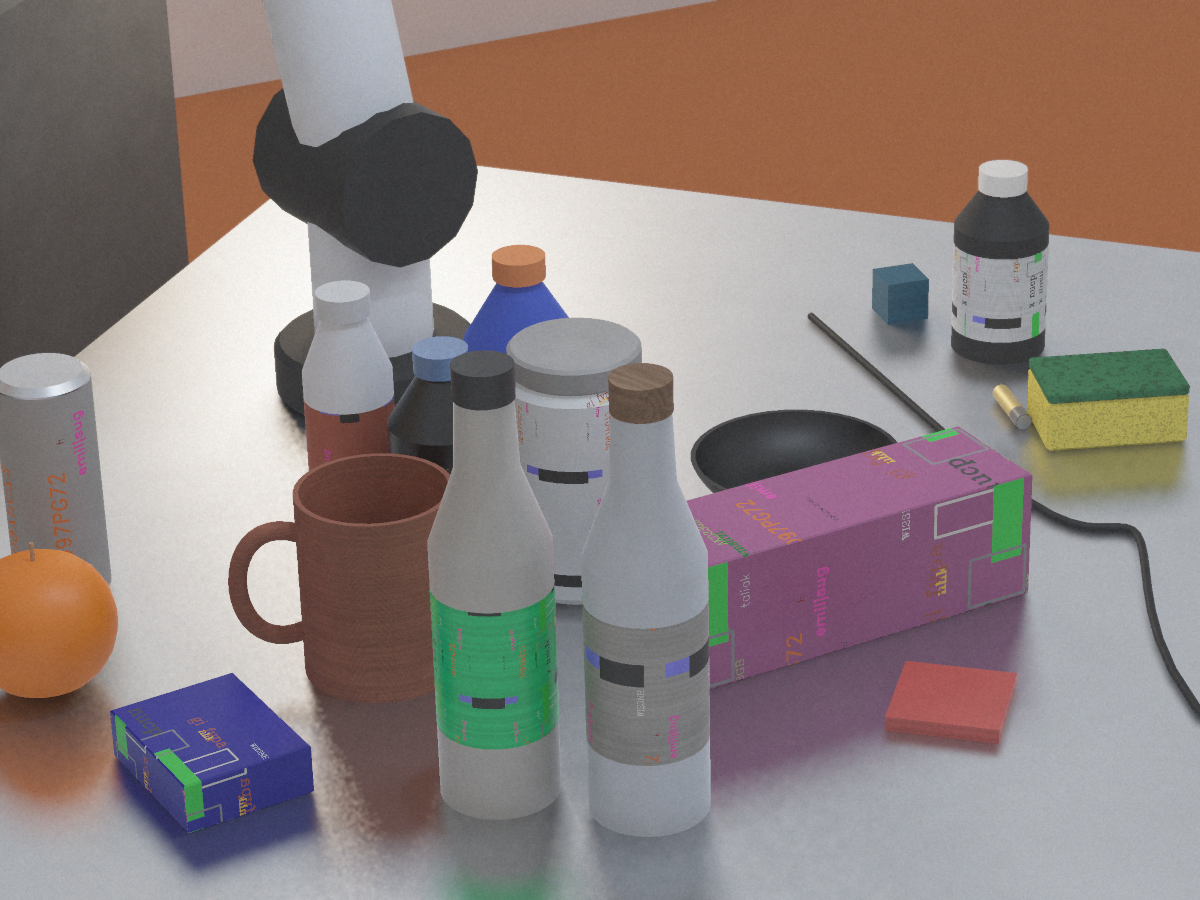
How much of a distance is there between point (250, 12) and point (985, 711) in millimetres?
3554

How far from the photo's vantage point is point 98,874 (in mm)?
1581

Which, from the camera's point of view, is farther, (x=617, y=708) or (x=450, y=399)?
(x=450, y=399)

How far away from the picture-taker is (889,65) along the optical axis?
5119mm

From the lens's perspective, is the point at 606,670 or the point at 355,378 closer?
the point at 606,670

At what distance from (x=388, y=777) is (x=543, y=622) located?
13.4 cm

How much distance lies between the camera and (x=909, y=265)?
214.8 centimetres

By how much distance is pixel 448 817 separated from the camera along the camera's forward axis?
161.8cm

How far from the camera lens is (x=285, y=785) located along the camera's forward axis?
64.21 inches

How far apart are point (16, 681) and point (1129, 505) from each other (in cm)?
64.0

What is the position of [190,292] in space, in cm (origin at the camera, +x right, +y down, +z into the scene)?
(-27.3, -10.5, 220.7)

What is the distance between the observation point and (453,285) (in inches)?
86.89

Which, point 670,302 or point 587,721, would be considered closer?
point 587,721

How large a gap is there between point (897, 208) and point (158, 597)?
9.431 ft

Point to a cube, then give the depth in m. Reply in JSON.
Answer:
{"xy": [900, 293], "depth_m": 2.125}

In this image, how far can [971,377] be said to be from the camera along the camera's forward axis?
2.06 metres

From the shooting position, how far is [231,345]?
2128 millimetres

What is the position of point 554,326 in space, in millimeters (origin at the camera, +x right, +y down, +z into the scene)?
(-25, -67, 1796)

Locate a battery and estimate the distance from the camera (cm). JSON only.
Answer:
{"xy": [1012, 407], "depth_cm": 199.6}
